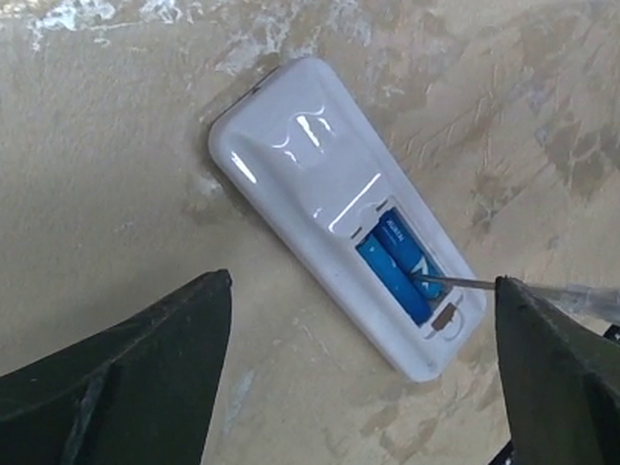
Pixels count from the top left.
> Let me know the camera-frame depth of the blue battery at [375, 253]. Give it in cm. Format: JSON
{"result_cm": 21.1}
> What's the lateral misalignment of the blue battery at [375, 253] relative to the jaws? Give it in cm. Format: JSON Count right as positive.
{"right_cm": 0.2}
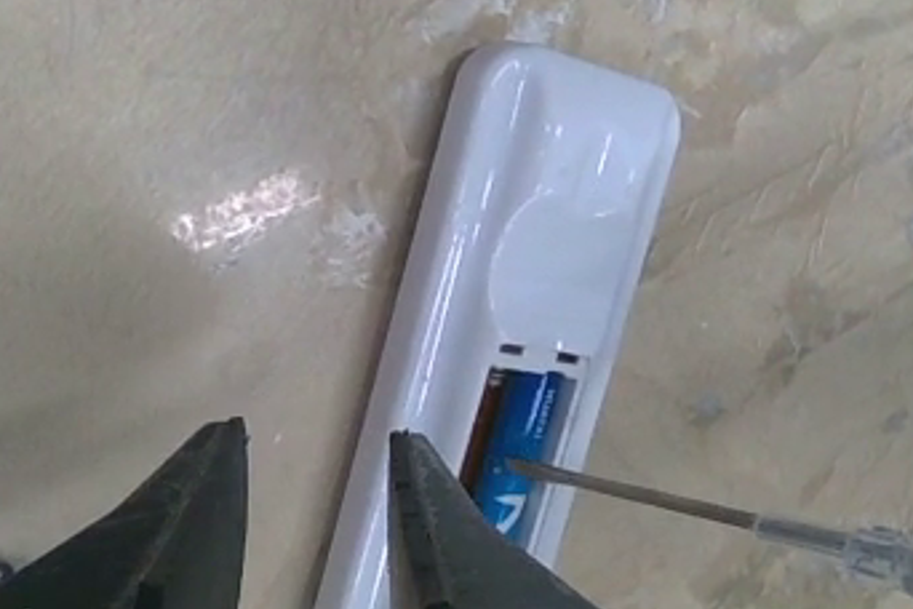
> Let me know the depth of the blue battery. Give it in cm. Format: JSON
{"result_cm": 20.3}
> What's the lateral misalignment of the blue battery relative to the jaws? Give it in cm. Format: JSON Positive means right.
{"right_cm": 3.9}
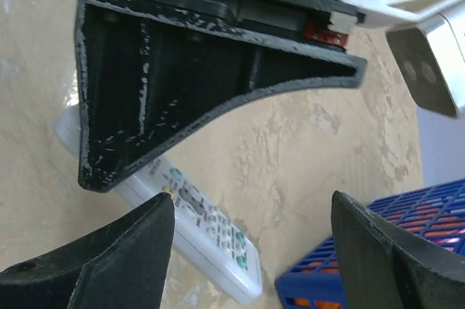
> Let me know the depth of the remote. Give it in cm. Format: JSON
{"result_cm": 17.6}
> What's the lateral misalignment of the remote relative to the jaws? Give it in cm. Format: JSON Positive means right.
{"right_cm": -2.2}
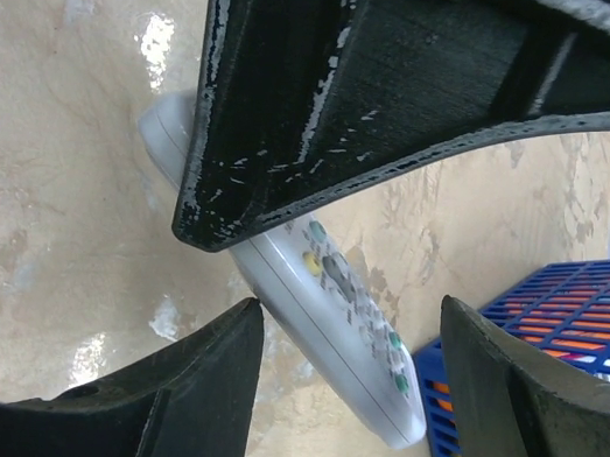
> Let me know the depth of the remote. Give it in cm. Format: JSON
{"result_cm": 12.3}
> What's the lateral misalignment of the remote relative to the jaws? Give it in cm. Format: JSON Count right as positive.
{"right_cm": -1.5}
